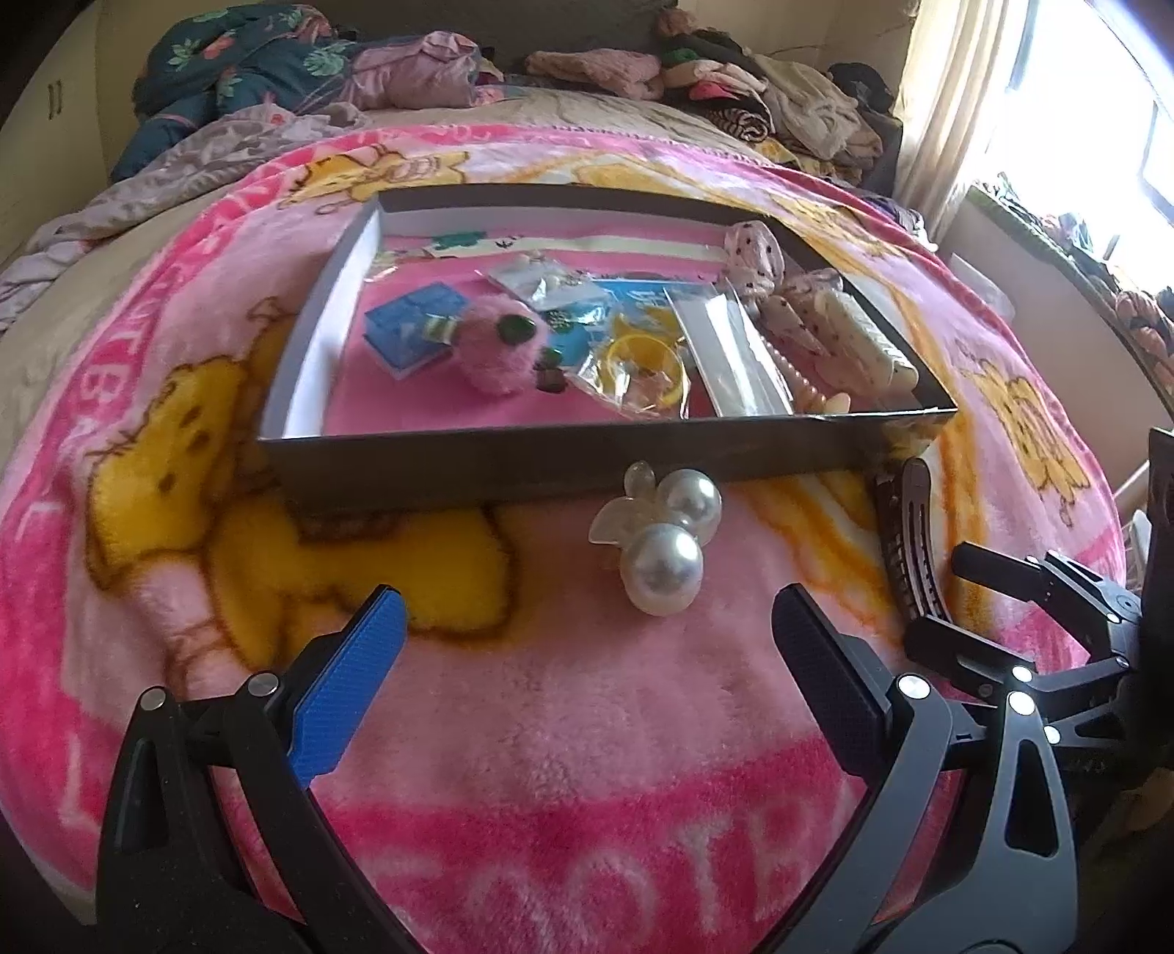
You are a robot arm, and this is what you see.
xyz of the pearl hair clip relative to the camera, in cm, axes x right, y down, z forward.
Answer: (2.1, 2.2, 12.4)
Relative to the camera, what is the 3D location of the pink pompom? Give three values in cm along the axes x right, y down, z forward.
Answer: (-3.2, -4.3, 16.0)
